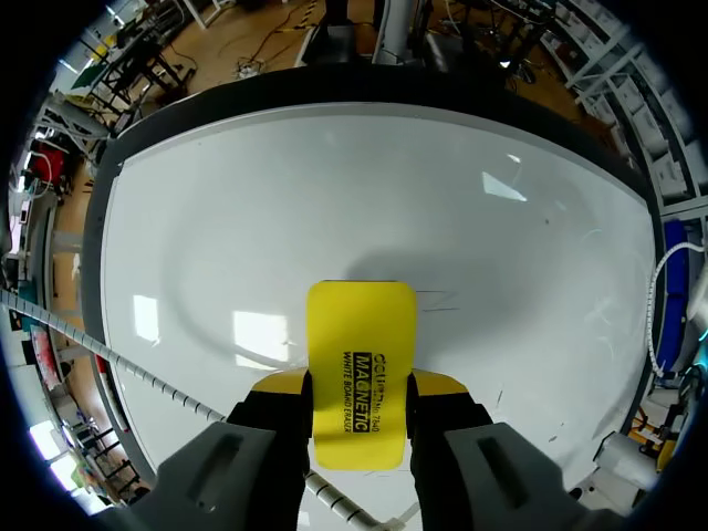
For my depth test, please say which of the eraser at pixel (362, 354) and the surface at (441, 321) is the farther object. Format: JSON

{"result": "surface at (441, 321)"}

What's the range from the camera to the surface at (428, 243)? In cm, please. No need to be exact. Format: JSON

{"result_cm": 15}

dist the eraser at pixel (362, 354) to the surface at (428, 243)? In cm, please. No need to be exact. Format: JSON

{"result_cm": 9}

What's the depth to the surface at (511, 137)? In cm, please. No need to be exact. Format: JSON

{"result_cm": 15}

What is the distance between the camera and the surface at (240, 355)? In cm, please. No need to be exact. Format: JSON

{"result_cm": 15}

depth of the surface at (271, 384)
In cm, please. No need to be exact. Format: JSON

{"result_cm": 8}

